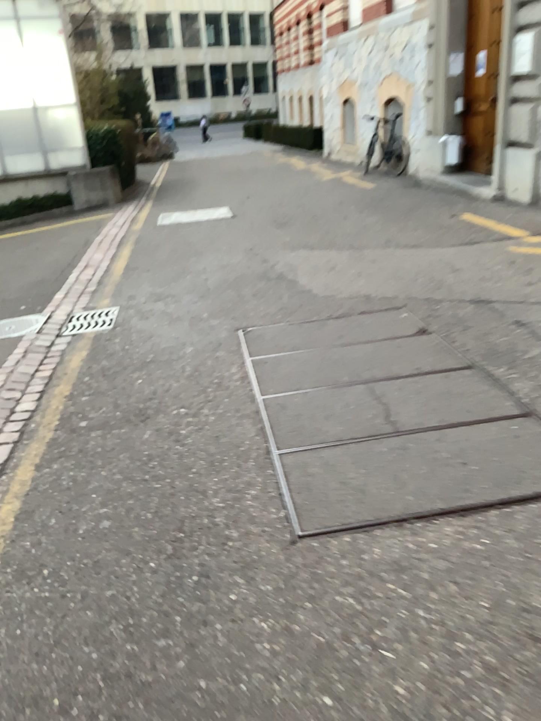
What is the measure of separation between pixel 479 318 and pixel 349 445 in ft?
5.61

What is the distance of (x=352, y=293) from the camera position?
4410 millimetres

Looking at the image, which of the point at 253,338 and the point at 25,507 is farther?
the point at 253,338

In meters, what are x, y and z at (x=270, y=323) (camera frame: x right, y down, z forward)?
(0.01, -0.20, 4.18)

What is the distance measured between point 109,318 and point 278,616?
10.8 ft

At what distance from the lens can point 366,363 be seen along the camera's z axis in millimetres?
3385

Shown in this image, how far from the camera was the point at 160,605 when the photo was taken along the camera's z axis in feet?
5.96

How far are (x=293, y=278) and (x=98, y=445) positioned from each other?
97.2 inches

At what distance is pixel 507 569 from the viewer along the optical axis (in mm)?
1812

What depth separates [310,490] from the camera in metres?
2.30

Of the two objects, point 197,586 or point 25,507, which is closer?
point 197,586

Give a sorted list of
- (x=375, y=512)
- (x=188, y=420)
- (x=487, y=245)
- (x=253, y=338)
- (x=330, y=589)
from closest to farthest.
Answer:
(x=330, y=589) < (x=375, y=512) < (x=188, y=420) < (x=253, y=338) < (x=487, y=245)

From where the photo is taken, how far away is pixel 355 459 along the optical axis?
2480mm

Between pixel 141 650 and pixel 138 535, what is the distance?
0.51 metres

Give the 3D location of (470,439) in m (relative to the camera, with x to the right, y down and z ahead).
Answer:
(0.85, 0.37, 2.53)

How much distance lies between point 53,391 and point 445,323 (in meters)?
2.40

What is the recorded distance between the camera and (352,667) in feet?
5.08

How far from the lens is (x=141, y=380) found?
349 centimetres

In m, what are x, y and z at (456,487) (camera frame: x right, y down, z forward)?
(0.70, 0.50, 2.24)

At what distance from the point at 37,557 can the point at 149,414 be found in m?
1.09

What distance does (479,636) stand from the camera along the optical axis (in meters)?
1.59

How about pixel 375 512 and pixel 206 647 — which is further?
pixel 375 512

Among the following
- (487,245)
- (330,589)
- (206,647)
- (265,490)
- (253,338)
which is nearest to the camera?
(206,647)
